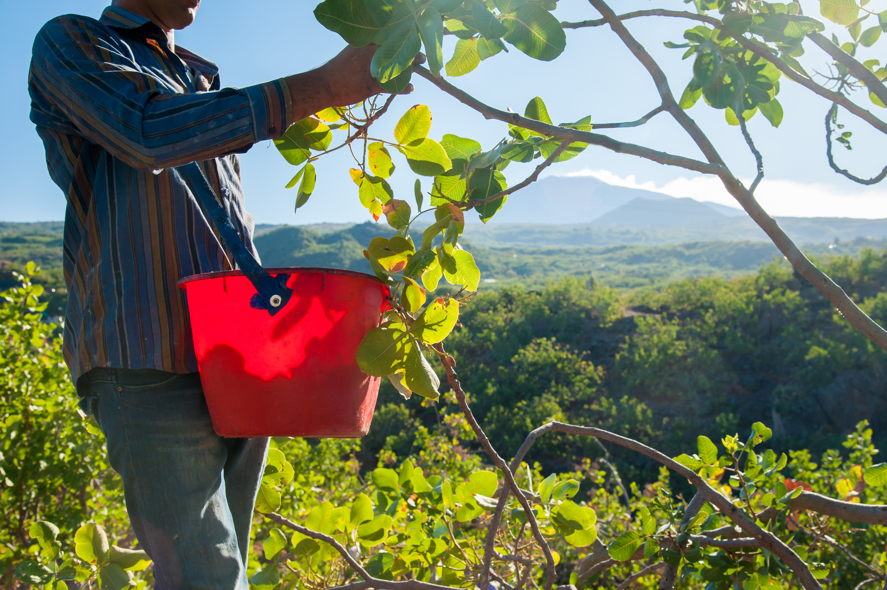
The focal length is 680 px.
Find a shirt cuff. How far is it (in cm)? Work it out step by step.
Location: (269, 108)
Edges: (269, 138), (271, 80)
Apparent span = √((271 − 269)² + (138 − 80)²) = 58 px
True span ≈ 10.5 cm
Distance = focal length × true span / apparent span = 680 × 10.5 / 58 = 123.1 cm
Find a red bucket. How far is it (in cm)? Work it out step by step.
Location: (286, 353)
Edges: (194, 339), (379, 380)
Apparent span = √((379 − 194)² + (380 − 339)²) = 189 px
True span ≈ 34.8 cm
Distance = focal length × true span / apparent span = 680 × 34.8 / 189 = 125.2 cm
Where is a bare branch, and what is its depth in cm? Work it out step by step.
Location: (564, 131)
Edges: (412, 70), (716, 171)
Apparent span = √((716 − 412)² + (171 − 70)²) = 320 px
True span ≈ 62.2 cm
Distance = focal length × true span / apparent span = 680 × 62.2 / 320 = 132.2 cm
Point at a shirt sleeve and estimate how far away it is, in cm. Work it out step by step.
Location: (145, 103)
Edges: (32, 64), (278, 135)
Apparent span = √((278 − 32)² + (135 − 64)²) = 256 px
True span ≈ 45.6 cm
Distance = focal length × true span / apparent span = 680 × 45.6 / 256 = 121.1 cm
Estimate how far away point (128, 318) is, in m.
1.319
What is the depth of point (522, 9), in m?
1.210
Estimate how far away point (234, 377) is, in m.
1.258
